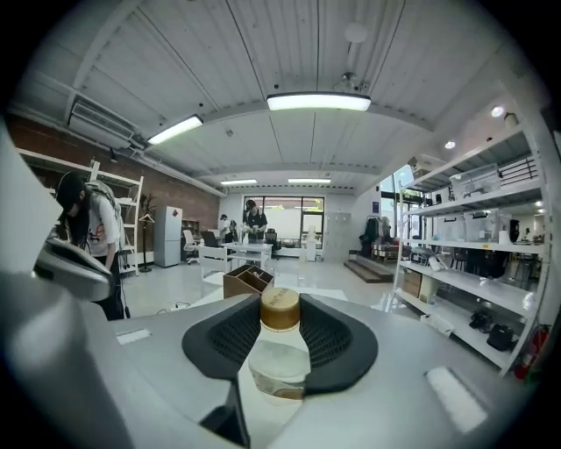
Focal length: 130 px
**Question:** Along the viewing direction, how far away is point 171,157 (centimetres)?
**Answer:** ~263.1 centimetres

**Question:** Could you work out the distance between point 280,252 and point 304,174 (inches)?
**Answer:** ~107.1 inches

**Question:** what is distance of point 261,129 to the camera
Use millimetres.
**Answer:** ~2043 millimetres

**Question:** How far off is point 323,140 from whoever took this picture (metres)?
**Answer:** ~2.258 metres

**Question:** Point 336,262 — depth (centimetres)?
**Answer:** ~422.1 centimetres

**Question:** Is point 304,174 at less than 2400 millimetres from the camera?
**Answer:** no

